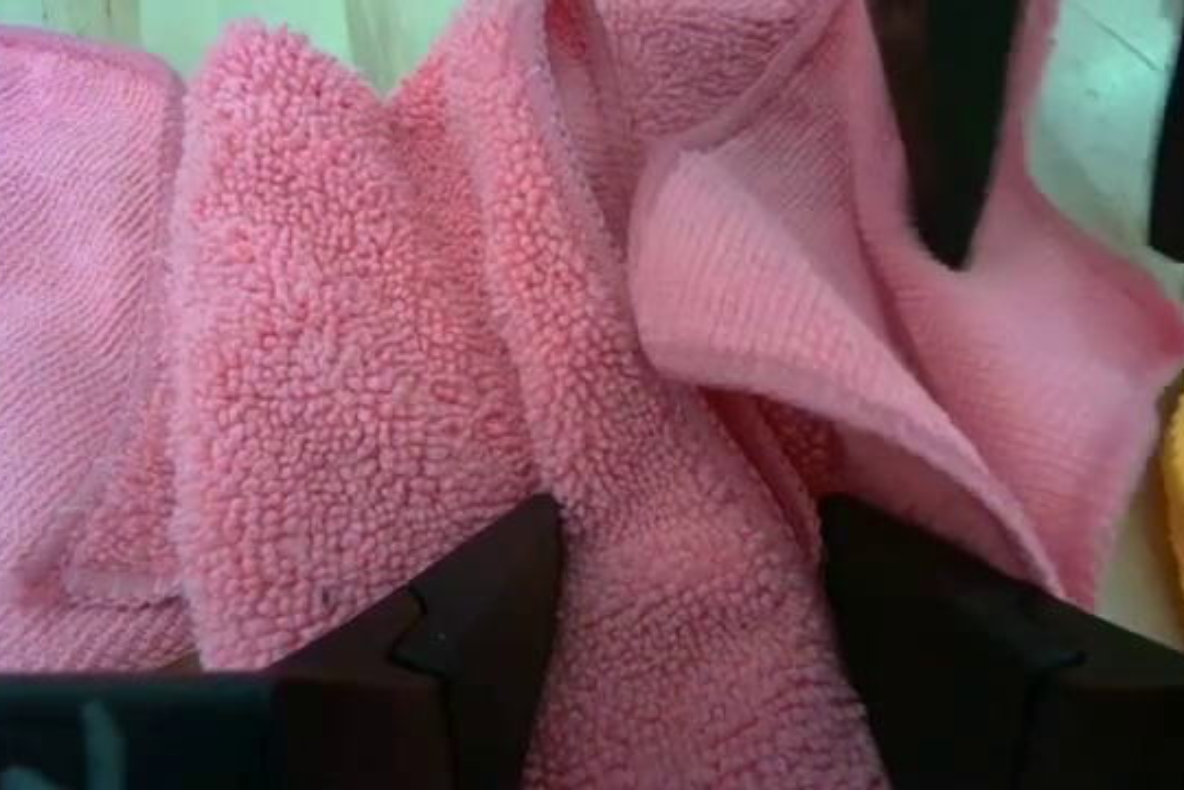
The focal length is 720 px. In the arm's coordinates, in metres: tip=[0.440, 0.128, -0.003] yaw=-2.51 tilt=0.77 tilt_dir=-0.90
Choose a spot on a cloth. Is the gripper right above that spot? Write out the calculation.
Cloth: at (553, 275)
Going straight down, the gripper lands at: (700, 520)
Offset right in the image ≈ -0.021 m
Offset up in the image ≈ 0.031 m
Image right, in the arm's axes = (cos(yaw), sin(yaw)) = (cos(-2.51), sin(-2.51)) = (-0.807, -0.590)
Image up, in the arm's axes = (-sin(yaw), cos(yaw)) = (0.590, -0.807)
Move = offset right × image right + offset up × image up = -0.021 × (-0.807, -0.590) + 0.031 × (0.590, -0.807) = (0.035, -0.013) m
New position = tip + move = (0.440, 0.128) + (0.035, -0.013) = (0.475, 0.115) m
Distance to move = √(0.035² + (-0.013)²) = 0.037 m
Lined up (within 0.02 m)? 0.037 ≥ 0.02, so no
